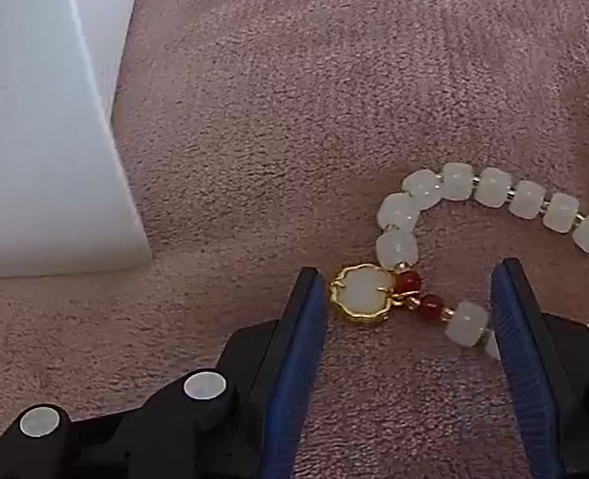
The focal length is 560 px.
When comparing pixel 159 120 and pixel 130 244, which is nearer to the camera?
pixel 130 244

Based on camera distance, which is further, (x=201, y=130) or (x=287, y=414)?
(x=201, y=130)

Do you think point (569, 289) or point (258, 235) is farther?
point (258, 235)

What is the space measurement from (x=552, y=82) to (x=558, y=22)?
0.113 feet

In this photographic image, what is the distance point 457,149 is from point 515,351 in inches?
3.06

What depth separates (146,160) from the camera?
0.17m

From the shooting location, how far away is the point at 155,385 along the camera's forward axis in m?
0.13

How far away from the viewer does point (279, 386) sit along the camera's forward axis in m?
0.09

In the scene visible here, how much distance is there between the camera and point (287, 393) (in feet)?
0.29

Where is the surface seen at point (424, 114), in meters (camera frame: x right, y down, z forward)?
(0.039, -0.037, 0.161)

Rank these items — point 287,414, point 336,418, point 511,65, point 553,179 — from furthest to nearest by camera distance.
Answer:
point 511,65 > point 553,179 > point 336,418 > point 287,414

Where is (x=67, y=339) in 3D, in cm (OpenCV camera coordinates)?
(-6.0, 2.8, 13.8)

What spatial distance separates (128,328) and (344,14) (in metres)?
0.13

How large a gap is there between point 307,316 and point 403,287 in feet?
0.12

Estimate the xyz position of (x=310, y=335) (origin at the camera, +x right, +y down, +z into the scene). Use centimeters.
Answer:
(0.3, 1.8, 10.3)

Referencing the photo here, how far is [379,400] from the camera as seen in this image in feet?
0.39

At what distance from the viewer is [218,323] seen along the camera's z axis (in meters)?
0.14

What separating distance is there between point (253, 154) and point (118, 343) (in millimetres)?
67

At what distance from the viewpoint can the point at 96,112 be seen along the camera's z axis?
0.363ft

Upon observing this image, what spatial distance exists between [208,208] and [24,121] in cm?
6.1

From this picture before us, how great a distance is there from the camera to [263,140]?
0.17 m

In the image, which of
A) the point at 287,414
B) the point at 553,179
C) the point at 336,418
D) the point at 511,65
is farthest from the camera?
the point at 511,65

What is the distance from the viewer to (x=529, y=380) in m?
0.08
